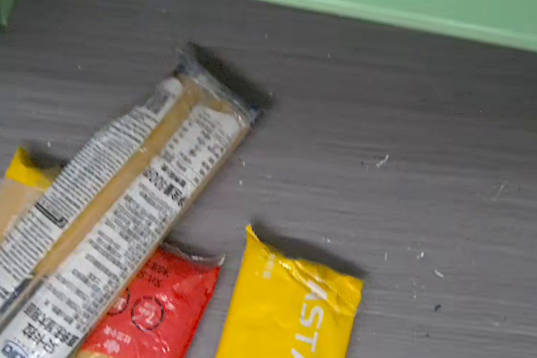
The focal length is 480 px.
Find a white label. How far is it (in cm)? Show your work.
Position in the image: (67, 305)
Endpoints: (94, 229), (140, 266)
Span in pixels = √((140 - 94)² + (266 - 229)²) = 59 px
Real span ≈ 3.7 cm
Distance = focal length × real span / span in pixels = 480 × 3.7 / 59 = 30.1 cm
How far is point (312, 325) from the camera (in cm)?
32.4
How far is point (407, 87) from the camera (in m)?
0.39
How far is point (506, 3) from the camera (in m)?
0.26
